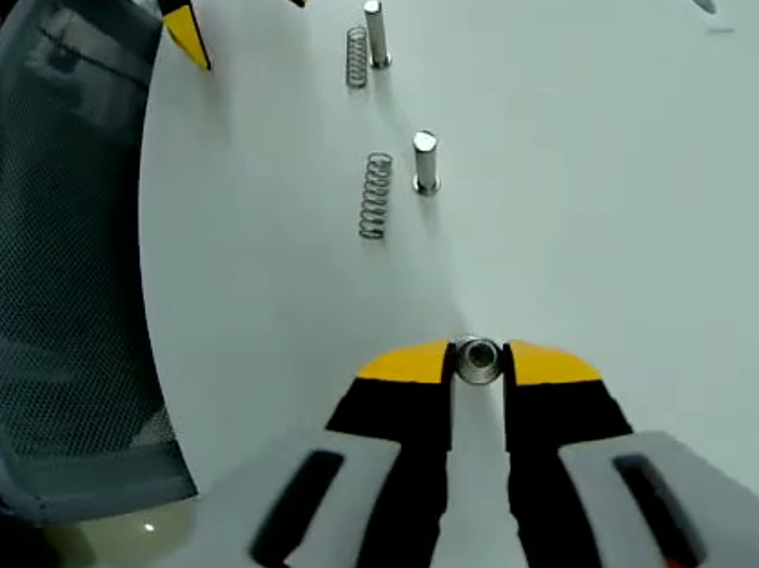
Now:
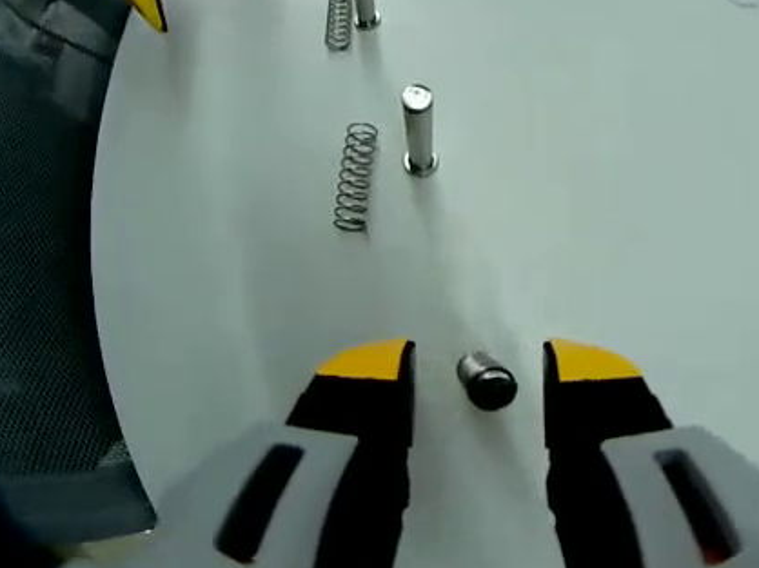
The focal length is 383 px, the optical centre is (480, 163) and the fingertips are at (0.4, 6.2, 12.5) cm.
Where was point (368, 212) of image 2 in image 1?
[386, 224]
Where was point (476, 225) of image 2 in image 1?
[471, 236]
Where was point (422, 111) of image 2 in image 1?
[428, 151]
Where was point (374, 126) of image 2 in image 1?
[390, 155]
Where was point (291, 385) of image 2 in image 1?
[327, 387]
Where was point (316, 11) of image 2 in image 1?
[336, 49]
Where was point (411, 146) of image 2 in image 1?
[419, 172]
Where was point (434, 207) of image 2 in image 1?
[439, 221]
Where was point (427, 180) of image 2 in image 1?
[432, 199]
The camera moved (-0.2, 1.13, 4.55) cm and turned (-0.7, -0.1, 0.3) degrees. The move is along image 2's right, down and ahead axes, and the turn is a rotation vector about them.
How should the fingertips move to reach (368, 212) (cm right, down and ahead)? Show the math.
In image 1: (386, 224)
Lens distortion: small
With the camera's turn undone = (386, 224) rotated by (0.7, 0.1, -0.3) degrees = (387, 220)
Shift in x = 387 - 368 = 19 px
Pixels from centre = 387 - 480 = -93 px
Depth = (focal length * move right - pixels from centre * move ahead) / shift = (383 * (-0.2) - (-93) * 4.55) / 19 = (-76.6 - (-423.15)) / 19 = 346.55 / 19 = 18.2 cm
Right of the camera: about -5.5 cm
Down from the camera: about 2.4 cm
From the fingertips = (right, down, depth) - fingertips = (-5.5, 2.4, 18.2) - (0.4, 6.2, 12.5) = (-5.9, -3.8, 5.7) cm
Between the fingers? no
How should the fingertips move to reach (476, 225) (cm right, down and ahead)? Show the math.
In image 1: (471, 236)
Lens distortion: small
With the camera's turn undone = (471, 236) rotated by (0.7, 0.1, -0.3) degrees = (472, 231)
Shift in y = 231 - 225 = 6 px, too small to triangulate
Depth: about 18.1 cm
Right of the camera = (x - centre x) * depth / focal length = (476 - 480) * 18.1 / 383 = -0.2 cm
Down from the camera = (y - centre y) * depth / focal length = (225 - 163) * 18.1 / 383 = 2.9 cm
From the fingertips = (right, down, depth) - fingertips = (-0.2, 2.9, 18.1) - (0.4, 6.2, 12.5) = (-0.6, -3.3, 5.6) cm
Between the fingers? no
